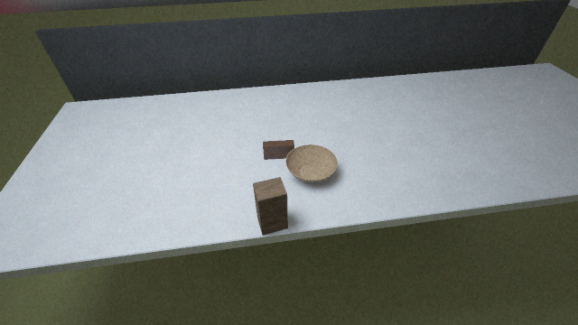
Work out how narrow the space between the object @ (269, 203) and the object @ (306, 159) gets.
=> approx. 7.5 centimetres
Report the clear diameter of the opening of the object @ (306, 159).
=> approx. 11.9 centimetres
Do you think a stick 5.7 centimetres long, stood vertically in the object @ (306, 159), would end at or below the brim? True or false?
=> false
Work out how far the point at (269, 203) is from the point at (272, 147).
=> approx. 22.7 centimetres
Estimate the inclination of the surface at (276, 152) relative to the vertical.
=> approx. 0°
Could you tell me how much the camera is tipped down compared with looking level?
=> approx. 43°
